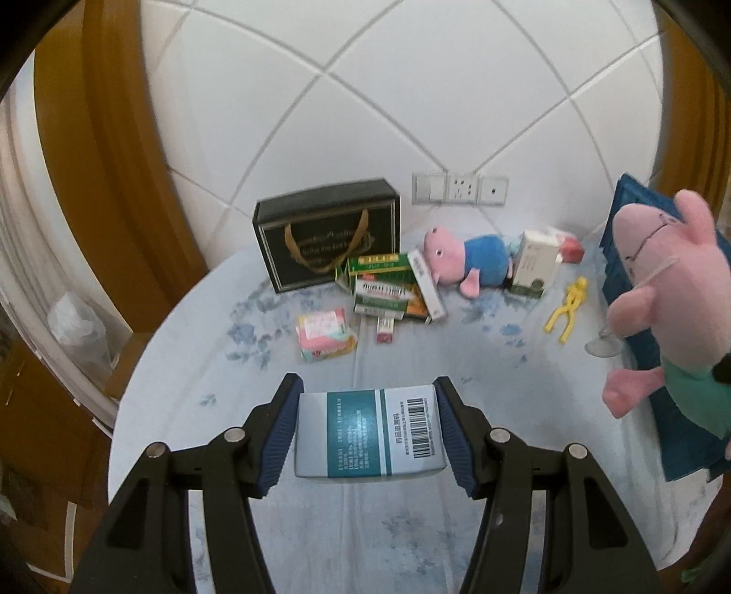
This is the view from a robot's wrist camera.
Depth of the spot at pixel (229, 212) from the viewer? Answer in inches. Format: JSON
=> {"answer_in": 27}
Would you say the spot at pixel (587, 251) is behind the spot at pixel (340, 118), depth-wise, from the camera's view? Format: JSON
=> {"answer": true}
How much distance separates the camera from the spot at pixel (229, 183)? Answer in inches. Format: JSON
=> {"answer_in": 24}
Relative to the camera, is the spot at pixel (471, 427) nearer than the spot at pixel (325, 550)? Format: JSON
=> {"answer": true}
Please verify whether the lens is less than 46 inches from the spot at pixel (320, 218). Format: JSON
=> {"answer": true}
